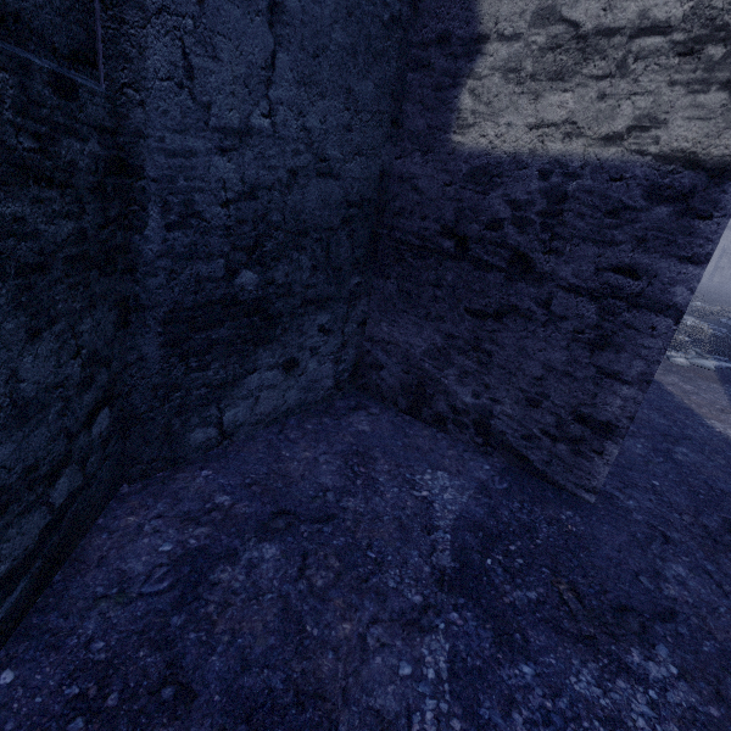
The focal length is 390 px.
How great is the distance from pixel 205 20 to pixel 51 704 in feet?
10.3

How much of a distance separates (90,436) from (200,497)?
83cm

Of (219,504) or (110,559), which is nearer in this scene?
(110,559)

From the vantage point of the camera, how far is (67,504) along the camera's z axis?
1932 mm

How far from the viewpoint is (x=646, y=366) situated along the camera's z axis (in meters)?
2.84

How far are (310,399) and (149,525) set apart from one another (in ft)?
5.91

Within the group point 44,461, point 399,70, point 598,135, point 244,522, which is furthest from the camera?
point 399,70

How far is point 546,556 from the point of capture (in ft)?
8.74

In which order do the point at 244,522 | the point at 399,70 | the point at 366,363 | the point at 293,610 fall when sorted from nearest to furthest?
the point at 293,610
the point at 244,522
the point at 399,70
the point at 366,363

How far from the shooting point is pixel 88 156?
1644 millimetres

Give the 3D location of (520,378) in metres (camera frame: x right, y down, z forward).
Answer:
(1.32, 0.11, 3.36)

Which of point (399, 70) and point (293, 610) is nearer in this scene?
point (293, 610)

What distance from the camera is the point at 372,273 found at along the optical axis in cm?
393

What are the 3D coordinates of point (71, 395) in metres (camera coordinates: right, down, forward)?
(-1.37, 0.14, 1.79)

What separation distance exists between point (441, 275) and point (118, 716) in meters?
3.41

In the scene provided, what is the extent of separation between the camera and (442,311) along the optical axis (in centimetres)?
363

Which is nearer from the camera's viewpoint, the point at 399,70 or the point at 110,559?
the point at 110,559

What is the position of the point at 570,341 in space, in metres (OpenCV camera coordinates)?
(1.60, -0.19, 3.08)

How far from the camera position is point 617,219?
273 cm

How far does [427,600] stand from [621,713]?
3.13ft

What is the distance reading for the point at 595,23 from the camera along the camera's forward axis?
8.36ft

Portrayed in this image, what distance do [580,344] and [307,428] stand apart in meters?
2.37

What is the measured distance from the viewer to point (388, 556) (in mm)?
2427
